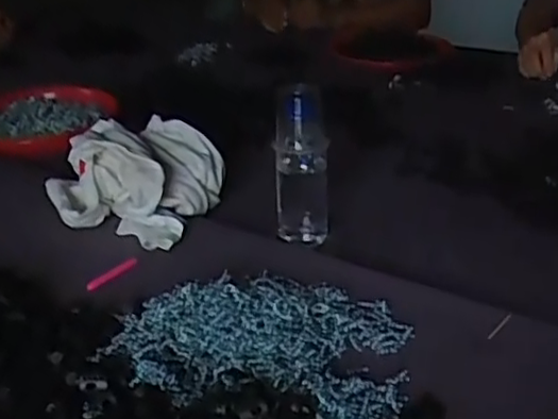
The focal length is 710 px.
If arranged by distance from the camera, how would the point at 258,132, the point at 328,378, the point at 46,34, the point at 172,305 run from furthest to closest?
the point at 46,34, the point at 258,132, the point at 172,305, the point at 328,378

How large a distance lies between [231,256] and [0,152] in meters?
0.454

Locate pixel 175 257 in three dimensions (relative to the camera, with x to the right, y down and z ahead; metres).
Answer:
(-0.114, 0.054, 0.796)

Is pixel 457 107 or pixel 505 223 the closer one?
pixel 505 223

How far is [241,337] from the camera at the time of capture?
0.638 metres

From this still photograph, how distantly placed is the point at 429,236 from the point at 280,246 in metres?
0.181

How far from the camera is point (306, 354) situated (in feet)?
2.037

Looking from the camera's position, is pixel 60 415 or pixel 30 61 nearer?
pixel 60 415

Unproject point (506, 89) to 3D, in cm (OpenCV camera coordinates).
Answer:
(42.5, -22.3, 131.7)

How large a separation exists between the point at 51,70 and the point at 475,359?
1247 mm

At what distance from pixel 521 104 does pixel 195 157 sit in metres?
0.656

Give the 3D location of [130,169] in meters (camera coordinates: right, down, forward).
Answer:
(-0.169, -0.045, 0.818)

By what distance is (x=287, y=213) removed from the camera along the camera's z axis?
0.871 metres

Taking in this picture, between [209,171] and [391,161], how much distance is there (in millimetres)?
310

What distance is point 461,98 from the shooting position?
4.180 ft

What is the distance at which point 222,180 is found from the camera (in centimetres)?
92.0

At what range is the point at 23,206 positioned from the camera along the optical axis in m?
0.883

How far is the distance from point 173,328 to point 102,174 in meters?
0.289

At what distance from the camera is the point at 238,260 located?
812 millimetres

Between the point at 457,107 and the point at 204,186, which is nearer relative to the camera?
the point at 204,186

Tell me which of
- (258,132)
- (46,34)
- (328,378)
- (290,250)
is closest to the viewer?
(328,378)

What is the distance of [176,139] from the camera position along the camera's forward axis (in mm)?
911

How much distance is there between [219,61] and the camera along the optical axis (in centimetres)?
155.1
